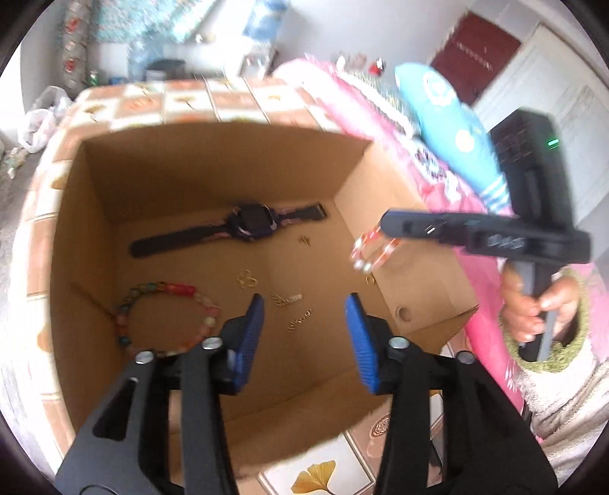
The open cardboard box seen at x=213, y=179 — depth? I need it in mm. Around 214mm
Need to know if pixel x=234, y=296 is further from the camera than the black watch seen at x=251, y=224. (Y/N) N
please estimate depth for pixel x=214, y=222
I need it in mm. Around 238mm
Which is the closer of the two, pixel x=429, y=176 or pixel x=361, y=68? Pixel x=429, y=176
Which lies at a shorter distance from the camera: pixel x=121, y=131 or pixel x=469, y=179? Pixel x=121, y=131
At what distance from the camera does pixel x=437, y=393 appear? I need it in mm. Around 232mm
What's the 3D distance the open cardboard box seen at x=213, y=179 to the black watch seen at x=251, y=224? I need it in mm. Around 63mm
